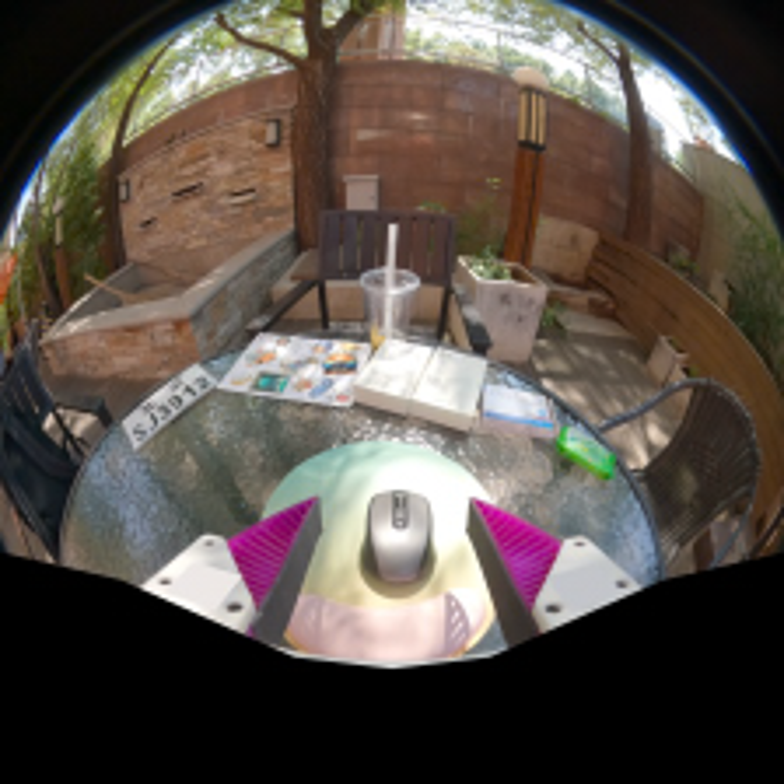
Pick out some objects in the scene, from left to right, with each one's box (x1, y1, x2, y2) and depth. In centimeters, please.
- white license plate: [122, 364, 217, 452]; 40.8 cm
- sticker sheet: [217, 332, 371, 406]; 43.9 cm
- dark slatted chair: [252, 210, 490, 354]; 99.1 cm
- round pastel mouse pad: [262, 441, 494, 662]; 18.7 cm
- white open book: [354, 340, 486, 430]; 39.4 cm
- clear plastic cup: [360, 270, 420, 350]; 43.9 cm
- gray computer mouse: [368, 490, 430, 584]; 23.2 cm
- white stone planter: [455, 259, 550, 364]; 151.6 cm
- green plastic pack: [556, 427, 616, 480]; 33.0 cm

